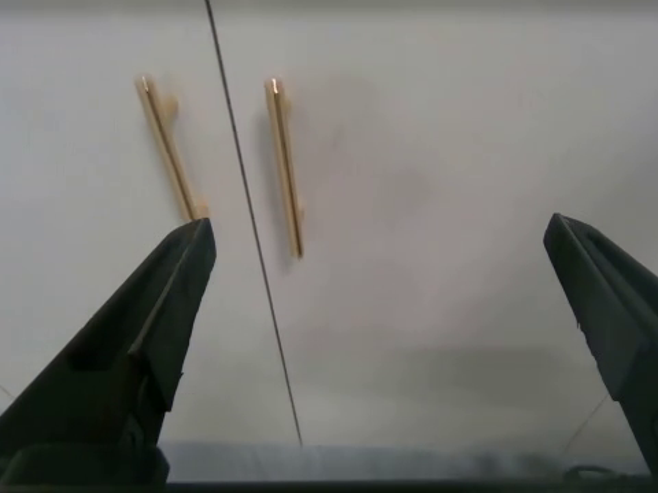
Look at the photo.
The spot at pixel (518, 444) is at a depth of 691 mm.
The camera is separated from the spot at pixel (379, 99) by 291 mm.
The spot at pixel (22, 214) is at a depth of 392 mm.
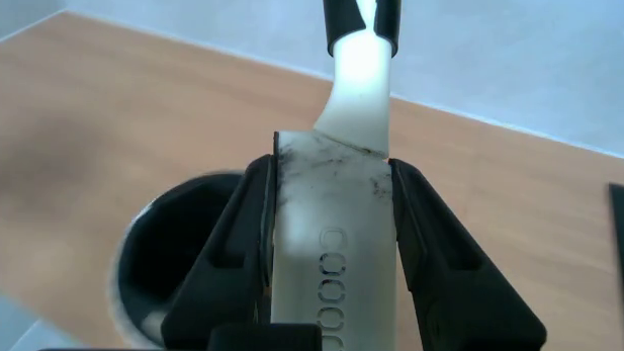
The spot at pixel (116, 104) is at a depth of 698 mm.
The camera is separated from the spot at pixel (583, 251) by 471 mm.
The spot at pixel (487, 214) is at a depth of 512 mm.
